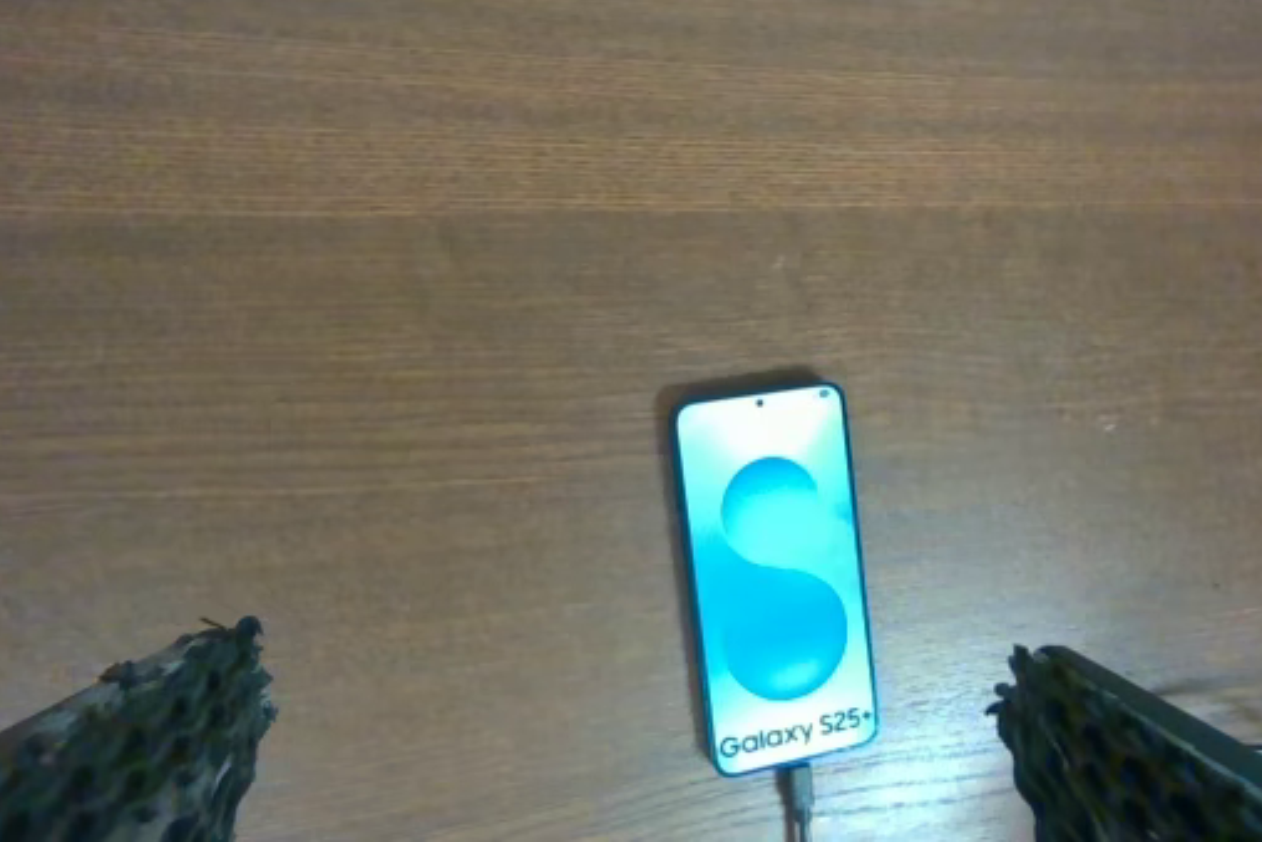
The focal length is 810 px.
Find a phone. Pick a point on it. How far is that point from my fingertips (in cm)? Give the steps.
Where the fingertips would meet: at (641, 681), depth ≈ 9.5 cm
Phone: at (761, 445), depth ≈ 32.9 cm
Forward = object depth − fingertip depth = 32.9 − 9.5 = 23.4 cm
Right of the fingertips ≈ 4.6 cm
Down from the fingertips ≈ -1.4 cm
Total distance = √(forward² + right² + down²) = √(23.4² + 4.6² + (-1.4)²) = 23.9 cm
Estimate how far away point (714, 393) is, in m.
0.34
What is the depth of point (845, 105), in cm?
35.1
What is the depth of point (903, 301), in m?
0.36
